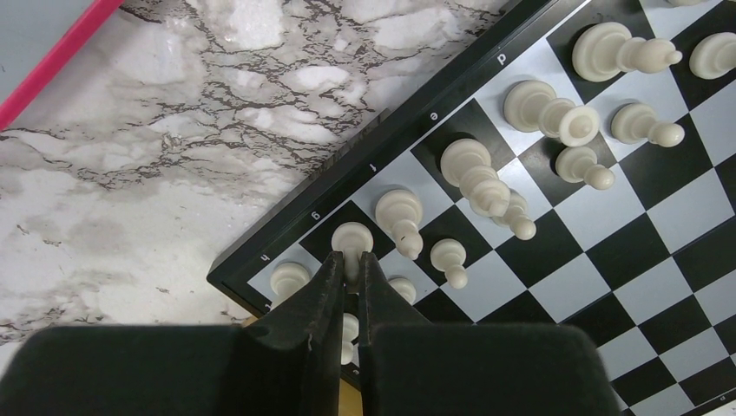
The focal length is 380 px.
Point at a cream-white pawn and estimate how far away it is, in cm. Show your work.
Position in the image: (578, 168)
Edge pixels: (556, 159), (613, 173)
Span in the image = √((613 - 556)² + (173 - 159)²) = 59 px
True span ≈ 2.2 cm
Depth = focal length · true span / span in the image = 380 · 2.2 / 59 = 14.2 cm
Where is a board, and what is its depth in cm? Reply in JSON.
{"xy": [621, 272], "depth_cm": 18.5}
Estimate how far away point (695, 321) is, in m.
0.20
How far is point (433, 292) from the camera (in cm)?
18.3
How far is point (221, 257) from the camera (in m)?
0.18
